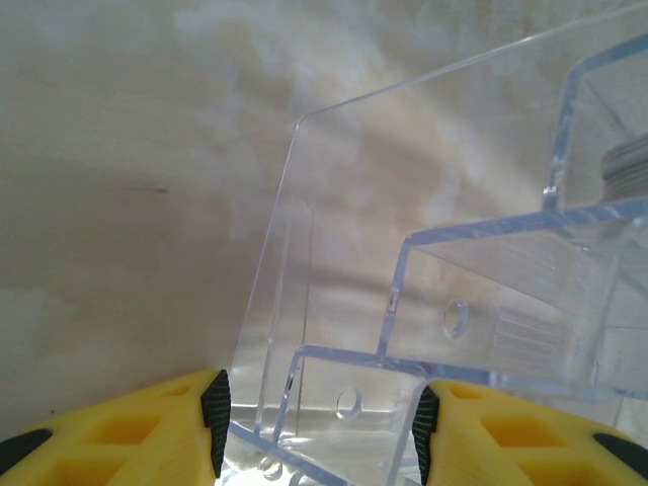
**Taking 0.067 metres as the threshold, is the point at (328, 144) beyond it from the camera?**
Yes

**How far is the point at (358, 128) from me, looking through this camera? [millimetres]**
Roughly 119 millimetres.

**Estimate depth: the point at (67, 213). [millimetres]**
Roughly 76 millimetres.

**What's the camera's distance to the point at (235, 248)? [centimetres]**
The depth is 9.8 centimetres.

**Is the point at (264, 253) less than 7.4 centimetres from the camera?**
No

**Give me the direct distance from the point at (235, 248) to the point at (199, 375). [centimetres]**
~3.0 centimetres

